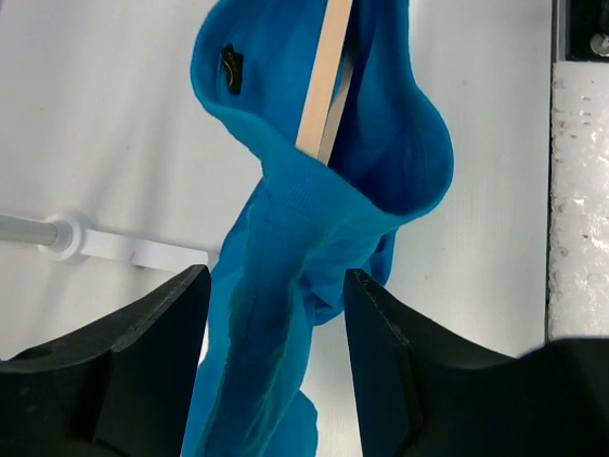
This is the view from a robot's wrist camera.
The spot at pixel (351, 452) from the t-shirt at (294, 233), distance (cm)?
37.7 centimeters
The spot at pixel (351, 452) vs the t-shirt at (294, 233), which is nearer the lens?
the t-shirt at (294, 233)
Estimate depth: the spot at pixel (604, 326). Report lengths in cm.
43.3 centimeters
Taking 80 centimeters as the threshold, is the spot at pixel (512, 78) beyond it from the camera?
nope
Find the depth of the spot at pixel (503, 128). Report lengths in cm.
47.5 centimeters
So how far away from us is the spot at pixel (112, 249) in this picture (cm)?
46.8 centimeters
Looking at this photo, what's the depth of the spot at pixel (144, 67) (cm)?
52.1 centimeters
